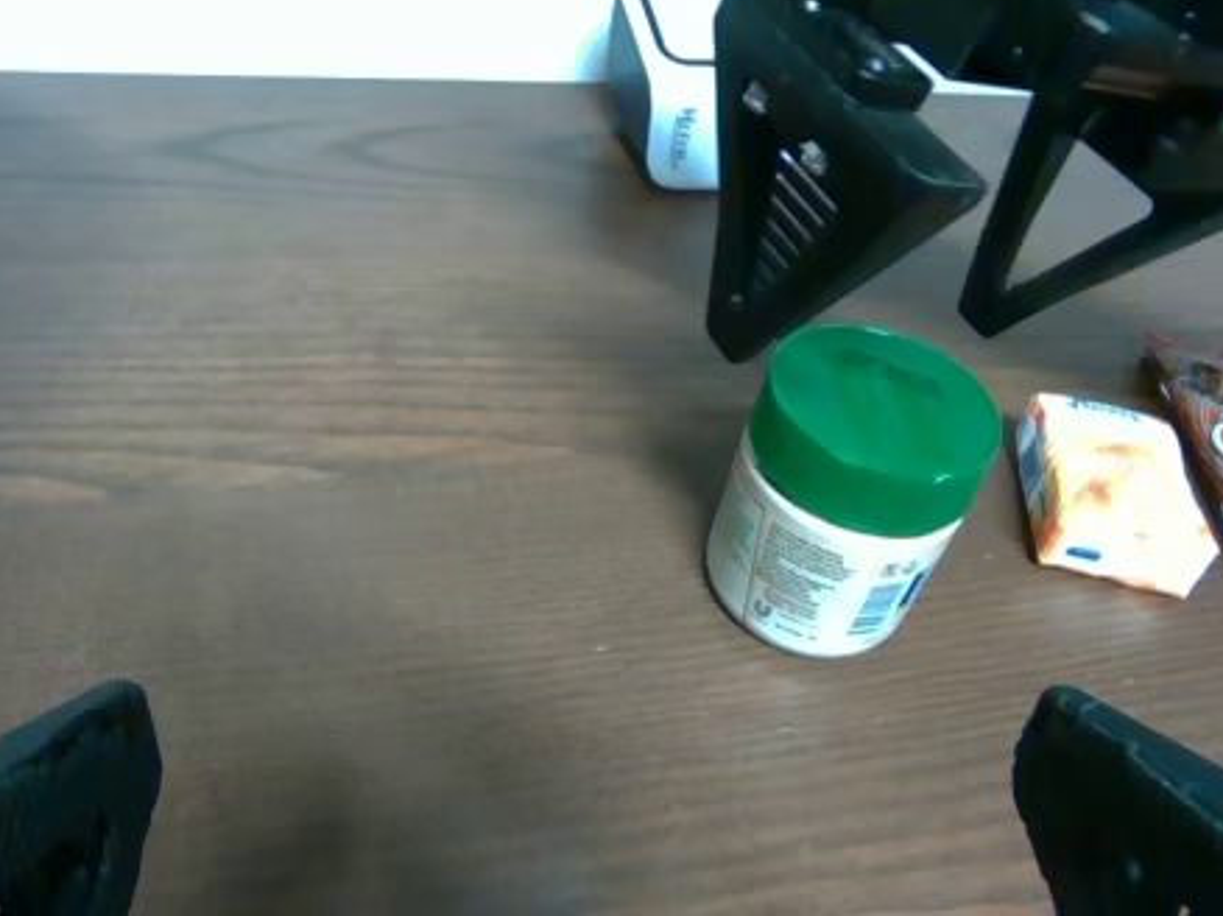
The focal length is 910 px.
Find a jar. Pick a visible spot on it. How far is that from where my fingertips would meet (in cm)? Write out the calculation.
Where the fingertips would meet: pixel (571, 737), depth ≈ 9.5 cm
Jar: pixel (875, 425), depth ≈ 23.8 cm
Forward = object depth − fingertip depth = 23.8 − 9.5 = 14.3 cm
Right of the fingertips ≈ 7.8 cm
Down from the fingertips ≈ -3.1 cm
Total distance = √(forward² + right² + down²) = √(14.3² + 7.8² + (-3.1)²) = 16.6 cm
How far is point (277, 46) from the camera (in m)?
0.549
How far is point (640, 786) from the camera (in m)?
0.244
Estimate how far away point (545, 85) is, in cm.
59.9
